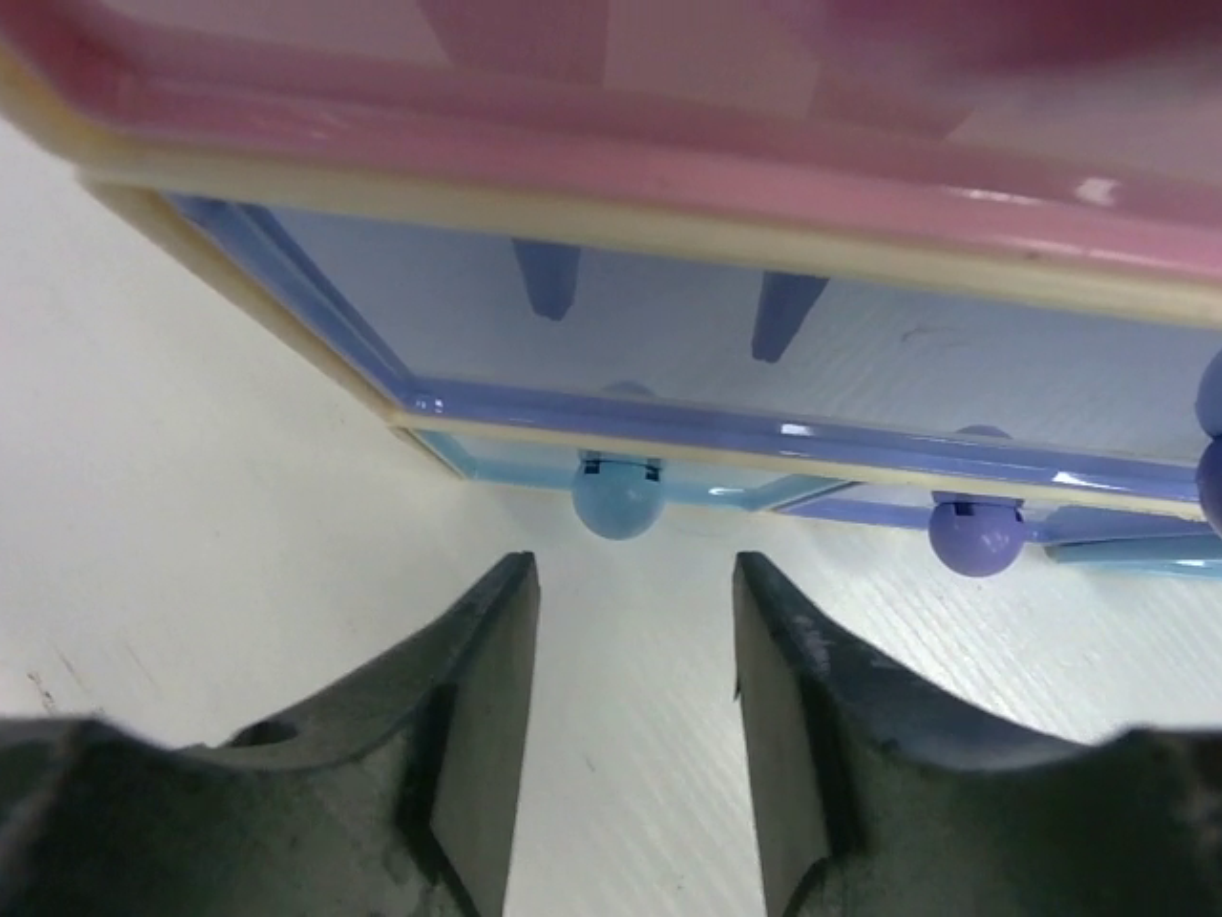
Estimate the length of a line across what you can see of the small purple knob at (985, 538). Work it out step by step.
Actual span ≈ 1.9 cm
Opposite edges: (930, 538), (1026, 538)
Span in the image = 1026 - 930 = 96 px
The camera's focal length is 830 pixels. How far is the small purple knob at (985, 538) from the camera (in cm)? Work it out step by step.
Depth = focal length × actual span / span in the image = 830 × 1.9 / 96 = 16.4 cm
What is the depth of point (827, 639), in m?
0.099
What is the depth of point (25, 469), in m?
0.196
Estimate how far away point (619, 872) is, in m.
0.195
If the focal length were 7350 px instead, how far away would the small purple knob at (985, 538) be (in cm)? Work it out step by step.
Depth = focal length × actual span / span in the image = 7350 × 1.9 / 96 = 145.5 cm
